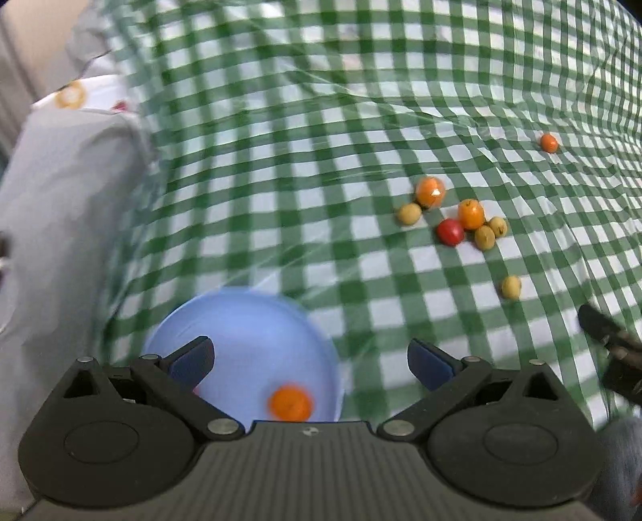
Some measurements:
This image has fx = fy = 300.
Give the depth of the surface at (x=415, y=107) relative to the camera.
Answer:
45.2 centimeters, roughly.
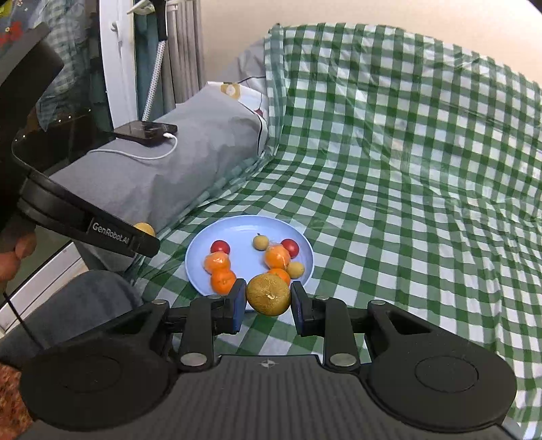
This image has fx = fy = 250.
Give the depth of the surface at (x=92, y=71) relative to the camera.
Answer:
97.0 centimeters, roughly.
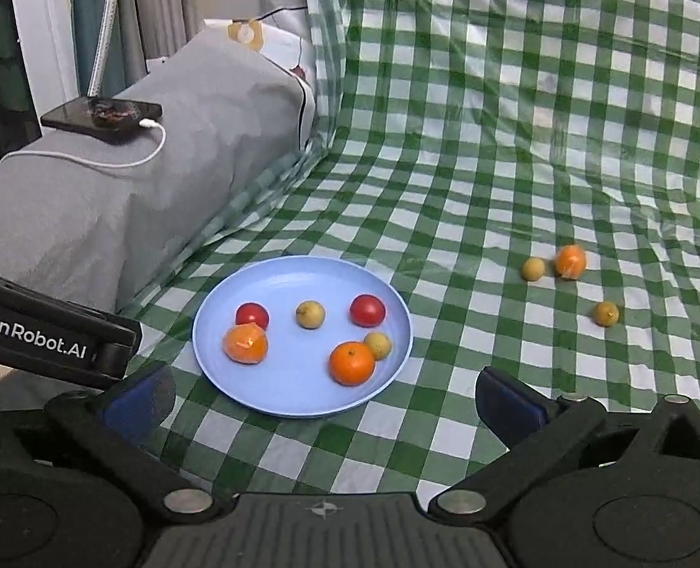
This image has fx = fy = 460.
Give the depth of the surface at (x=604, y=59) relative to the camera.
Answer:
58.4 centimeters, roughly.
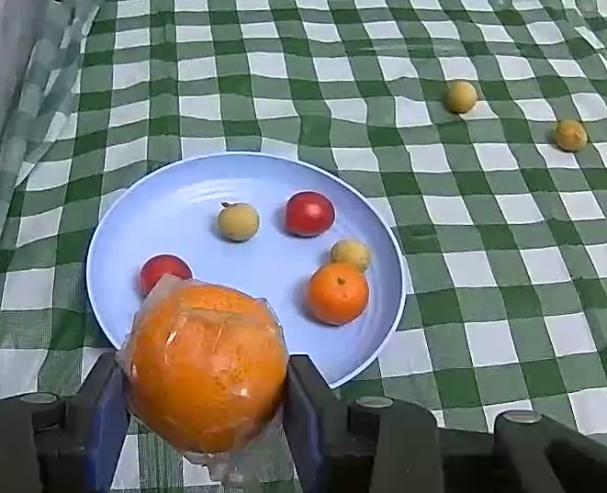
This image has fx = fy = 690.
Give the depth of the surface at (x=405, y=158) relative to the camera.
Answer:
53.8 centimeters, roughly.
